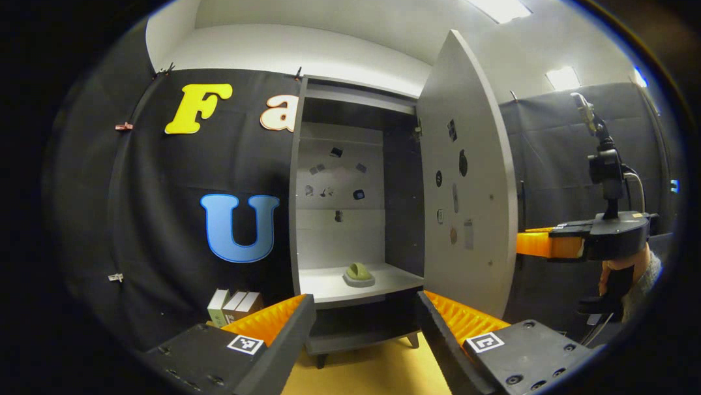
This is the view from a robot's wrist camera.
How much farther from the camera is the surface at (426, 254) than the surface at (439, 103)? (Unit: centimetres) Format: JSON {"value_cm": 7.2}
What's the distance to the surface at (403, 141) from the camera position? (Unit: centimetres) Format: JSON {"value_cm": 68.9}
How far is it from the surface at (347, 98) over to the shelf at (396, 279)? (Unit: centimetres) Format: JSON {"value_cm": 63.4}
Next, the distance between the surface at (426, 254) and the surface at (231, 177). (Unit: centimetres) Format: JSON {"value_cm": 80.7}
Judging from the image, how far is the surface at (403, 141) from the surface at (454, 172)? (Unit: centimetres) Format: JSON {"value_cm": 33.0}
Quick one: the shelf at (396, 279) nearer the lens than the surface at (367, 126)? Format: JSON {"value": true}
Give me the range from the camera to the surface at (347, 98). (Unit: centimetres) Format: JSON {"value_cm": 55.3}
The surface at (231, 177) or the surface at (454, 172): which one is nearer the camera? Format: JSON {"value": "surface at (454, 172)"}
